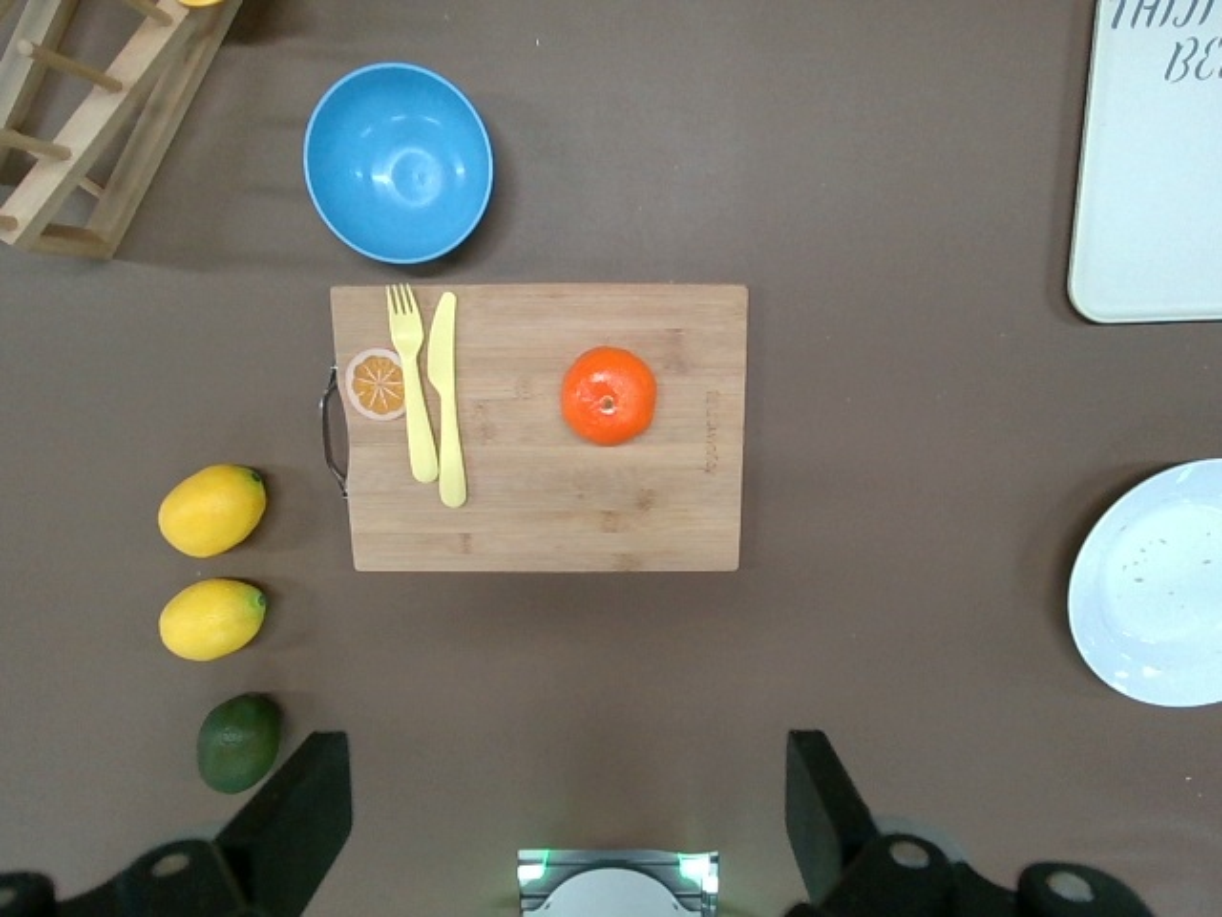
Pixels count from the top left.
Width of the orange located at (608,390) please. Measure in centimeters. About 7.0cm
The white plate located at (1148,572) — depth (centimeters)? About 65.0cm
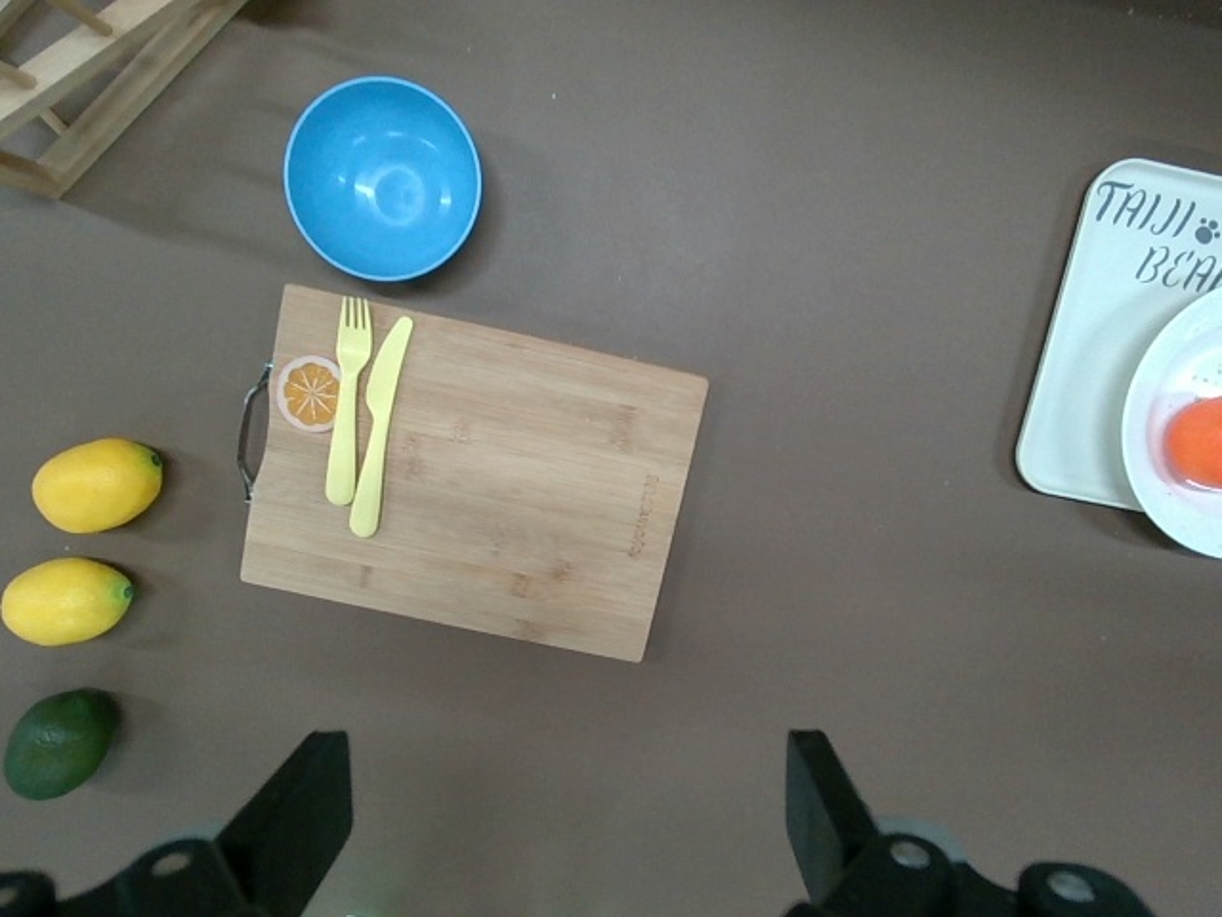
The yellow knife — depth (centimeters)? About 56.3cm
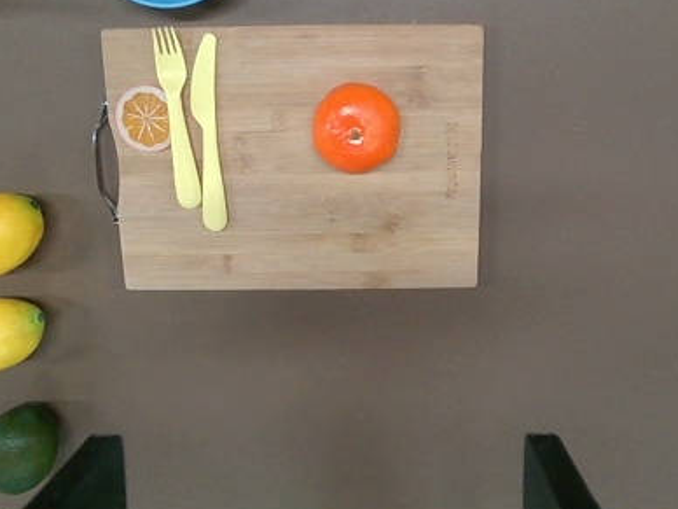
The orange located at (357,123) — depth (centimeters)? About 54.7cm
